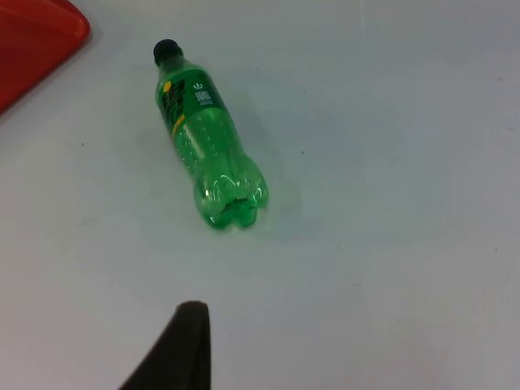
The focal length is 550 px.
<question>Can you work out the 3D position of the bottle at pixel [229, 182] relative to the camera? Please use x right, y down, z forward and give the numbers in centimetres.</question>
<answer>(-0.3, -0.4, 45.0)</answer>
